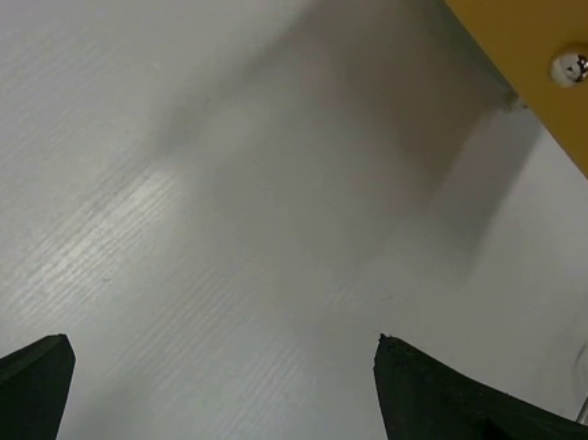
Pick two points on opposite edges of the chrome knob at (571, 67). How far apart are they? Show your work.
True size ≈ 1.9 cm
Edge pixels: (564, 53), (579, 83)
Size in pixels = √((579 − 564)² + (83 − 53)²) = 34 px
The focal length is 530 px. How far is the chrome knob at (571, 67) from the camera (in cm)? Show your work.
Depth = focal length × true size / size in pixels = 530 × 1.9 / 34 = 29.6 cm
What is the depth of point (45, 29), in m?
0.302
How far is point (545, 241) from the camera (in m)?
0.483
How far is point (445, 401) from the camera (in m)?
0.098
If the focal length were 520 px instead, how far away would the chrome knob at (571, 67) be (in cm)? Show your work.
Depth = focal length × true size / size in pixels = 520 × 1.9 / 34 = 29.1 cm
